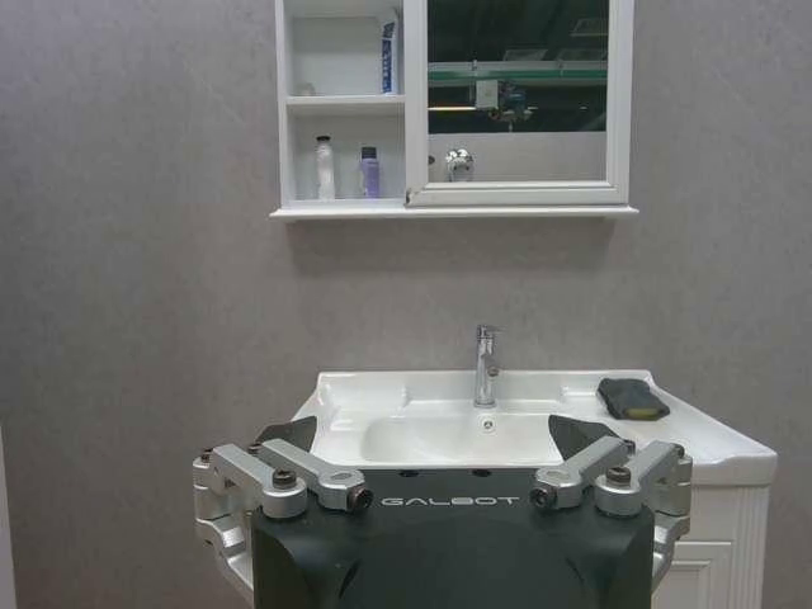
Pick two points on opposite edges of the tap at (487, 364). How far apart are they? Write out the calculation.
Actual span ≈ 19.2 cm
Opposite edges: (485, 408), (489, 327)
Span in the image = √((489 - 485)² + (408 - 327)²) = 81 px
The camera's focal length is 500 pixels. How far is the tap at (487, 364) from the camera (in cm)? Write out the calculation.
Distance = focal length × actual span / span in the image = 500 × 19.2 / 81 = 118.5 cm
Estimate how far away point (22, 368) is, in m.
1.27
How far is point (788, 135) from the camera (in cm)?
115.3
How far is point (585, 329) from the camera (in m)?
1.22
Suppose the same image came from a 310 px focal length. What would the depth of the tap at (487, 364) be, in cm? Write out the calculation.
Distance = focal length × actual span / span in the image = 310 × 19.2 / 81 = 73.5 cm
